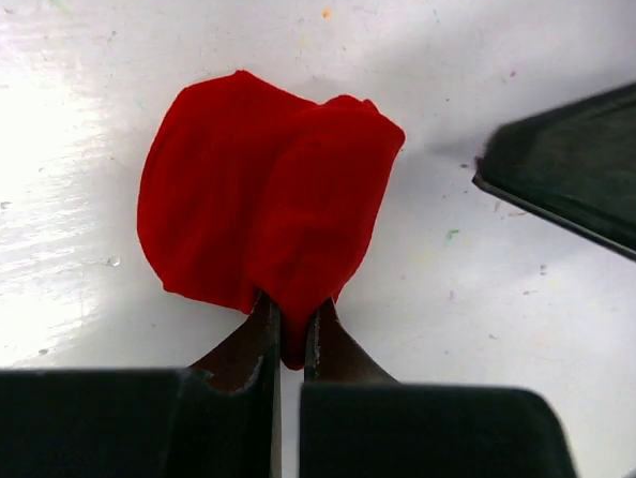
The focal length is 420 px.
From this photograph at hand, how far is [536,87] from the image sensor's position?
20.4 centimetres

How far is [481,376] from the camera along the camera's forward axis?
218 millimetres

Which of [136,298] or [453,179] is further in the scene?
[453,179]

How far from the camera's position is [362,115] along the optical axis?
0.124 meters

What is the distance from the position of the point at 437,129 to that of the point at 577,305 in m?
0.144

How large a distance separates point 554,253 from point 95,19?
0.233 m

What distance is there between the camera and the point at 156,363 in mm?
151

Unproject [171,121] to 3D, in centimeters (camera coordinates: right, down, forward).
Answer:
(-4.5, -3.6, 13.0)

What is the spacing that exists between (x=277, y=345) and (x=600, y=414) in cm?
27.7

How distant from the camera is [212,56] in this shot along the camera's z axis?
0.144 metres

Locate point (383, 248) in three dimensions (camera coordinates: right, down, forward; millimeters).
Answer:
(29, 4, 182)

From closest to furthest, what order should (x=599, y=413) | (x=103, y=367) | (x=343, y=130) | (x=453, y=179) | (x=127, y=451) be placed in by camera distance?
1. (x=127, y=451)
2. (x=343, y=130)
3. (x=103, y=367)
4. (x=453, y=179)
5. (x=599, y=413)

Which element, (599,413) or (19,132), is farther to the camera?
(599,413)

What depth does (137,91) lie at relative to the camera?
0.136 m

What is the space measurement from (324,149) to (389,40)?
78mm

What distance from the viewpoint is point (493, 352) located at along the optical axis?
0.219 metres

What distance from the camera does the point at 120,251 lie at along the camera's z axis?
141 millimetres

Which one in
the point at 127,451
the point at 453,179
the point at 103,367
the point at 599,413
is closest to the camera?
the point at 127,451

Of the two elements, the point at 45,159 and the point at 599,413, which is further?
the point at 599,413

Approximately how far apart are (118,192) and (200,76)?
0.157 ft

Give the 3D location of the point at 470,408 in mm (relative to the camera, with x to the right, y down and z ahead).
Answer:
(12, 13, 32)

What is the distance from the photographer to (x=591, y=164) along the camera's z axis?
0.083 meters
